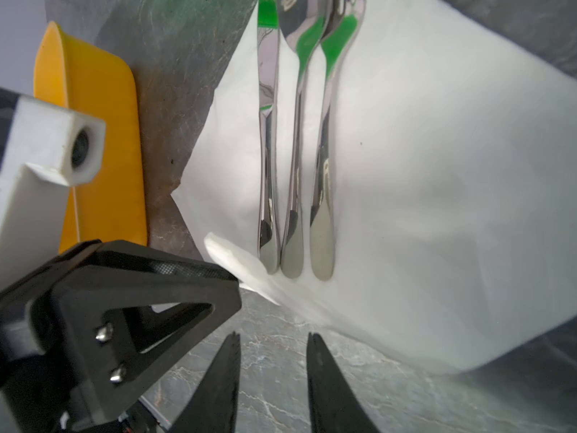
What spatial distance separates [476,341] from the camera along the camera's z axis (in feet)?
0.334

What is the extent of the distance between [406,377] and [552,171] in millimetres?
96

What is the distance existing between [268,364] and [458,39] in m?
0.194

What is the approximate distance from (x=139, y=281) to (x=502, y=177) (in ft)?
0.509

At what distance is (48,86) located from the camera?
0.268m

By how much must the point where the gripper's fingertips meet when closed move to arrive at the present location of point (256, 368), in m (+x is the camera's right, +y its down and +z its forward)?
(-0.016, 0.056, 0.084)

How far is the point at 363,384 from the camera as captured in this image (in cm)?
13.3

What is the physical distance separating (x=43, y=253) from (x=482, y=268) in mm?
201

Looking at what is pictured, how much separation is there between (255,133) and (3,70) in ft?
2.196

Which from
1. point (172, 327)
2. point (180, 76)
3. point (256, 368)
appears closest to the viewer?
point (172, 327)

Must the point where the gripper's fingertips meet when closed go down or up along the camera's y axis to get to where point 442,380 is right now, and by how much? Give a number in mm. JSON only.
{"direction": "down", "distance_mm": 18}

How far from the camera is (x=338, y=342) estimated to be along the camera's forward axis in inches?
5.41

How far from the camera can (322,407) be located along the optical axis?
2.45 inches

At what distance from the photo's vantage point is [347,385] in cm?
6.9

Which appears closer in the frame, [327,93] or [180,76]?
[327,93]

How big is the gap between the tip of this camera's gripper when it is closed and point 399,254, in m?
0.068

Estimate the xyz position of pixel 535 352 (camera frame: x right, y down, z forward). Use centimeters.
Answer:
(8.7, 4.5, 9.4)

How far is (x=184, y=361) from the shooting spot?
0.243 m

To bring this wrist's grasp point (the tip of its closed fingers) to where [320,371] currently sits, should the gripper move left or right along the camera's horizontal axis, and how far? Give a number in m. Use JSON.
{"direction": "right", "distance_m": 0.017}

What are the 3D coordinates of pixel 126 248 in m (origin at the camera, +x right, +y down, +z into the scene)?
(-0.096, 0.018, 0.138)

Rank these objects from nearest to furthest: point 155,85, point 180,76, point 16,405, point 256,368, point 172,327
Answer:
point 16,405 < point 172,327 < point 256,368 < point 180,76 < point 155,85

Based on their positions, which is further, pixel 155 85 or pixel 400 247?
pixel 155 85

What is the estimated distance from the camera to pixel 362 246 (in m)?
0.123

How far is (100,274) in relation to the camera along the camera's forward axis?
0.359ft

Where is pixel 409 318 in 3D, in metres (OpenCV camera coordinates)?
(0.053, 0.042, 0.114)

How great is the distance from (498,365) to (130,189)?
0.288 meters

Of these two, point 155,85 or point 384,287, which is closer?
point 384,287
